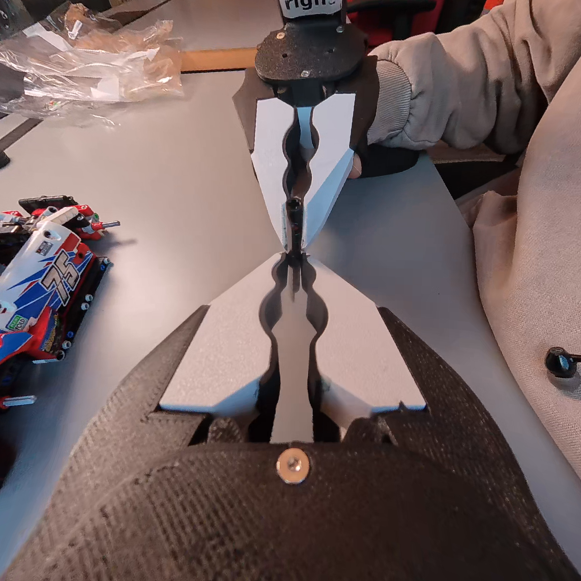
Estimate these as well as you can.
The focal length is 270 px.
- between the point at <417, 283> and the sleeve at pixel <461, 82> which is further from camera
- The sleeve at pixel <461, 82> is further.
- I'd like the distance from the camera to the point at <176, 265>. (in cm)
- I'd say 23.8 centimetres.
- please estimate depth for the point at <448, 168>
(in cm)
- It's about 39.0 centimetres away.
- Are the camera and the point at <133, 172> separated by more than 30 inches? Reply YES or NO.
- NO.
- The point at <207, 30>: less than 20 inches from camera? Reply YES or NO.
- NO.
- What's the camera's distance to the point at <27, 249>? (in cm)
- I'd say 19.2 centimetres.
